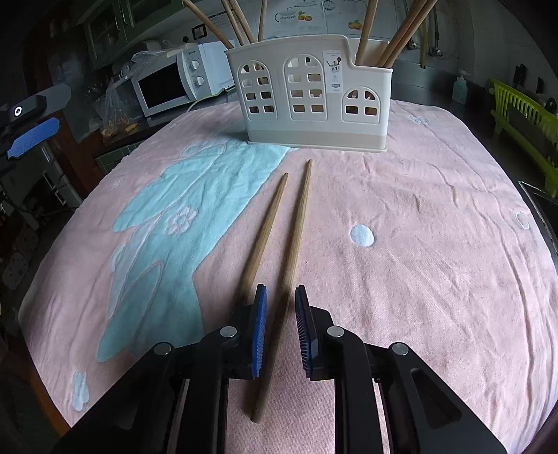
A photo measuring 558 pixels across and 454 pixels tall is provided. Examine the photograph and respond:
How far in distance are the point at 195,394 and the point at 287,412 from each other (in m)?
0.07

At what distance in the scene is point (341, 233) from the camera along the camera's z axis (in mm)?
162

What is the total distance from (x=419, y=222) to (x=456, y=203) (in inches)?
2.53

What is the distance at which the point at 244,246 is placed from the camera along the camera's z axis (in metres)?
0.17

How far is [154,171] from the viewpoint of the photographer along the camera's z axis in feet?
0.97

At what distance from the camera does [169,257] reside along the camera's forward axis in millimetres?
175

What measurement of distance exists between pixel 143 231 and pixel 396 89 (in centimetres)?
102.8

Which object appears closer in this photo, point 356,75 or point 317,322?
point 317,322

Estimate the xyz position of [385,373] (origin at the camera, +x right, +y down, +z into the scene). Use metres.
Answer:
(0.041, 0.052, 0.063)

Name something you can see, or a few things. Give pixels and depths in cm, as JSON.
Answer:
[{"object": "cream utensil holder", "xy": [314, 94], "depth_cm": 20.1}]

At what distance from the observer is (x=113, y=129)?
797mm

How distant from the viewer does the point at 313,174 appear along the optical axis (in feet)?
0.71

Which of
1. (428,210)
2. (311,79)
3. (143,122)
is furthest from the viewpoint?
(143,122)

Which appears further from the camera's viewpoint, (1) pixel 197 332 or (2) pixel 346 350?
(1) pixel 197 332

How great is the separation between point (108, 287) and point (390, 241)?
26.3 centimetres

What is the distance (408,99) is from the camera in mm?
641

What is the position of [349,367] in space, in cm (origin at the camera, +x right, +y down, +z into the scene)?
(2.4, 4.4, 6.1)

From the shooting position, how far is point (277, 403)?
9.4cm
